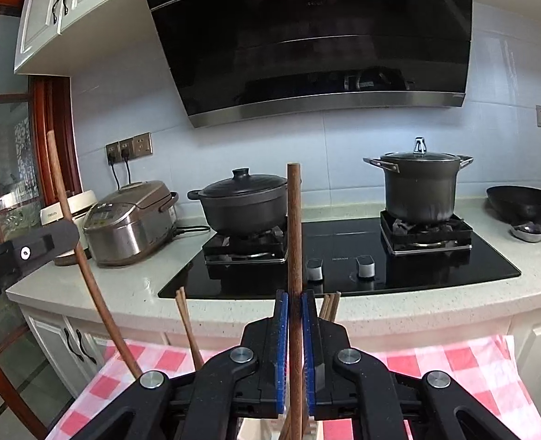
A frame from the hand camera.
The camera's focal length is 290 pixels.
Tell me the distance from the viewpoint to point [383, 332]. Give it in millimeters. Leave out the unit.
=> 423
Depth-wise, point [215, 161] or point [219, 28]: which comes first?
=> point [219, 28]
Work out how far point [390, 236] is from point [235, 256]. Give it in millimeters. Leave out the unit.
=> 377
is the camera less than 1600 mm away from point [235, 256]
=> Yes
How far is point [176, 39] from me, looking through this camera, in millimeters? Leave out the unit.
=> 677
how far point [383, 332] from point [215, 161]
Give it in millimeters. Leave out the unit.
=> 820
